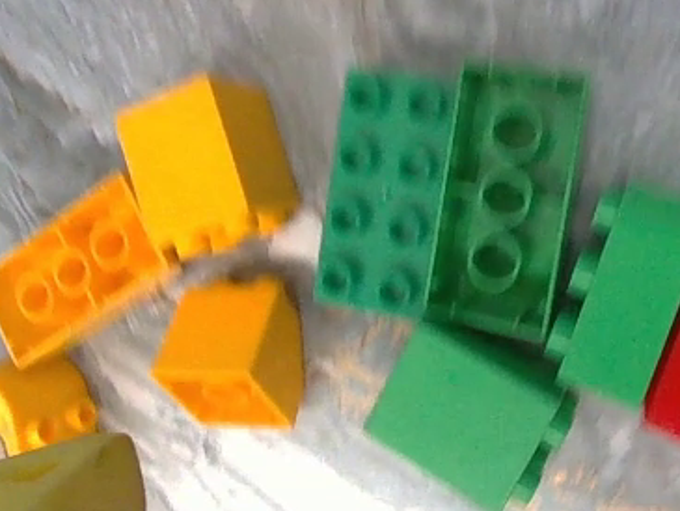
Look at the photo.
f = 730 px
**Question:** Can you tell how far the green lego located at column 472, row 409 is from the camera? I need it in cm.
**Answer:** Depth: 17 centimetres.

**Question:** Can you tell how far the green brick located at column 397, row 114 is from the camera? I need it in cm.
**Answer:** Depth: 19 centimetres.

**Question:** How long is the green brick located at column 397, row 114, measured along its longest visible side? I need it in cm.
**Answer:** About 6 centimetres, I think.

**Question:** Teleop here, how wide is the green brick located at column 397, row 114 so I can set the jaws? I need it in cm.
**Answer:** About 3 centimetres.

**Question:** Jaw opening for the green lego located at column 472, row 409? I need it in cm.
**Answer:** I'd estimate 4 centimetres.

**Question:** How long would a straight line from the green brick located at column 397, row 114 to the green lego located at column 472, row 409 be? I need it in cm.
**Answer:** About 8 centimetres, straight-line.

